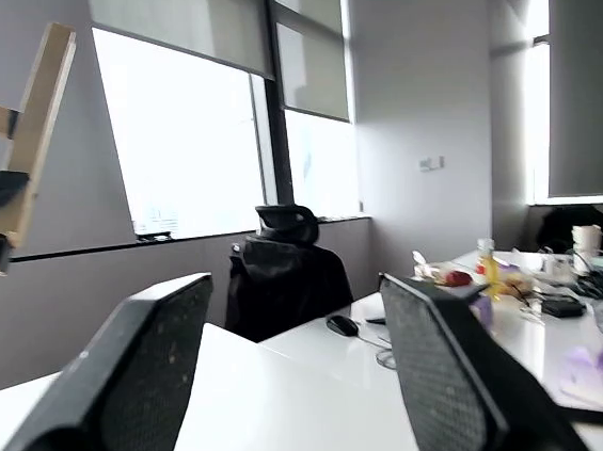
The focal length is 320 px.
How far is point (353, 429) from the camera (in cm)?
50.2
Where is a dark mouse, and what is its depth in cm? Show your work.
Location: (339, 324)
Opposite edges: (327, 318), (358, 333)
Size in the image = sqrt((358 - 327)^2 + (333 - 318)^2) = 34 px
Actual size: about 9.7 cm
Distance from the camera = focal length * actual size / size in the image = 320 * 9.7 / 34 = 91.3 cm
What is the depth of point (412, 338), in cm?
7.9
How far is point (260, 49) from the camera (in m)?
1.973
